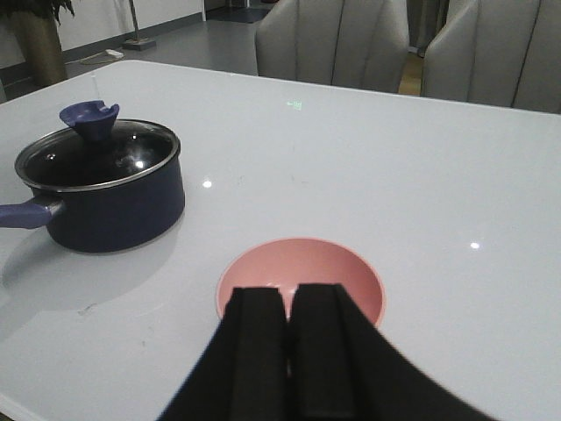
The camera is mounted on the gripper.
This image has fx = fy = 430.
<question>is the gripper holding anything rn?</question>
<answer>No, nothing visible in its grip</answer>
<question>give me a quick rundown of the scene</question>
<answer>A white tabletop holds a dark blue lidded pot on the left and an empty pink dish near the middle. Black gripper fingers come in from the bottom edge. Grey chairs line the far side of the table, with part of a plant at the top left.</answer>
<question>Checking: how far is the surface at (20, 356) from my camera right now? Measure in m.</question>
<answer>Around 0.367 meters.</answer>
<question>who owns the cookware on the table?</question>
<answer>Can't tell from the photo</answer>
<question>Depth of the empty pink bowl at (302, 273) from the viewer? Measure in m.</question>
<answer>Around 0.404 meters.</answer>
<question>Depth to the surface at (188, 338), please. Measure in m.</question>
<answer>Around 0.380 meters.</answer>
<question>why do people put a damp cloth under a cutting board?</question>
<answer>It keeps the board from sliding around while you chop.</answer>
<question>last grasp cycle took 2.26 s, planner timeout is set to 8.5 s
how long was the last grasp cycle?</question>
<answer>The last grasp cycle took 2.26 s.</answer>
